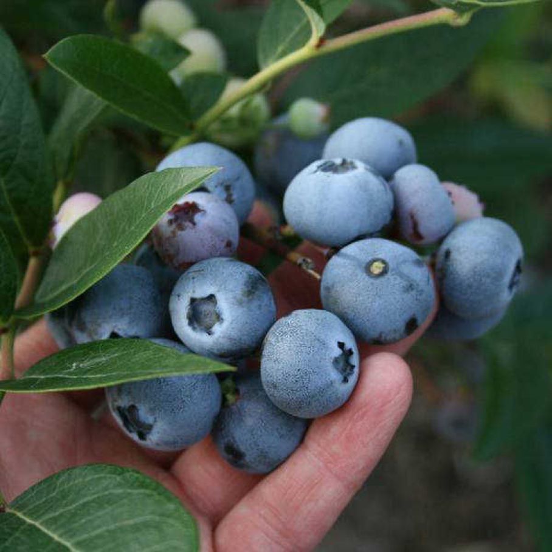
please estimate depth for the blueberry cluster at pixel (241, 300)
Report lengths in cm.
18.9
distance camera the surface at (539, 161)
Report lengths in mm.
301
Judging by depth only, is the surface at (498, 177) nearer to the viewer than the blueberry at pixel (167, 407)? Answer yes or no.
No
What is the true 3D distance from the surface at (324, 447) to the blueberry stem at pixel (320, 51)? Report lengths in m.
0.070
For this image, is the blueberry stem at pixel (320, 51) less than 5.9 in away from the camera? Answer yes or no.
No
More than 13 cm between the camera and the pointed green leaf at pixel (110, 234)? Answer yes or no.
Yes
